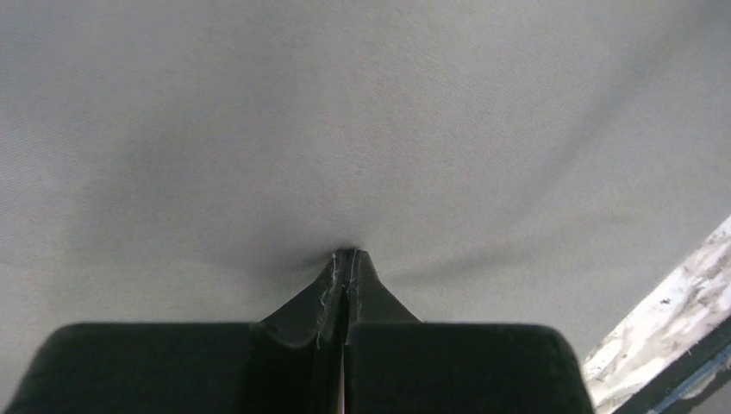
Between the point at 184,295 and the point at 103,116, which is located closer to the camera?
the point at 103,116

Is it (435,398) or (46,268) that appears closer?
(435,398)

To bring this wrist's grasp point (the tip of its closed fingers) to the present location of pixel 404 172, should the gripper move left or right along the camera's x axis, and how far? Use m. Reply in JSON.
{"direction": "right", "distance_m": 0.020}

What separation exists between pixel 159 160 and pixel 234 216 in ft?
0.096

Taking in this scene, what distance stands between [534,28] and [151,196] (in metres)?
0.138

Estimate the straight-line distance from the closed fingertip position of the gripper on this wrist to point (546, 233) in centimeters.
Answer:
8.9

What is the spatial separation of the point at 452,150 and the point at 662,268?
5.78 inches

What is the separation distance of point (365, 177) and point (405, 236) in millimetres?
32

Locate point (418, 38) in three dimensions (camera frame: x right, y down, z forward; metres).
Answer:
(0.016, -0.054, 0.117)

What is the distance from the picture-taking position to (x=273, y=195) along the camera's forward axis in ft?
0.423

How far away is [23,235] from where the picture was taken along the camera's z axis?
4.50 inches

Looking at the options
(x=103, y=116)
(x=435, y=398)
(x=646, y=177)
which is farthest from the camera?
(x=646, y=177)

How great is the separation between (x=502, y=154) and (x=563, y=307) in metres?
0.099

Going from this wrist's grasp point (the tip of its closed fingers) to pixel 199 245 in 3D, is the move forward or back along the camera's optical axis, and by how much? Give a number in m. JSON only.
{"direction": "back", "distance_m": 0.018}

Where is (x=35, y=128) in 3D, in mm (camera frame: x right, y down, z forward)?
(-92, -23, 101)

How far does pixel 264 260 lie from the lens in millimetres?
141

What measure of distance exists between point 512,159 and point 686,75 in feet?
0.263

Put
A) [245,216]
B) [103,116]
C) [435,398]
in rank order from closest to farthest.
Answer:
1. [435,398]
2. [103,116]
3. [245,216]

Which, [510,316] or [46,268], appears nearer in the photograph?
[46,268]

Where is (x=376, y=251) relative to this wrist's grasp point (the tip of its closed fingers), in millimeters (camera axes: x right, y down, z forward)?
(10, -3, 1)

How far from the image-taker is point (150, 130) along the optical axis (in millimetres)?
109

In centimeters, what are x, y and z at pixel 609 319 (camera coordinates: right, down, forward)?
(13.3, 6.0, 20.4)

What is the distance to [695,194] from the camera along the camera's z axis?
7.04 inches

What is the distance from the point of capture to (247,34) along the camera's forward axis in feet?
0.342

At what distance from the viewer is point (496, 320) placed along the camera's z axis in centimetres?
18.6

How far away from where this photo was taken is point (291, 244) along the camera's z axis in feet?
0.459

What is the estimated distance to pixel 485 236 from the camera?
0.524 feet
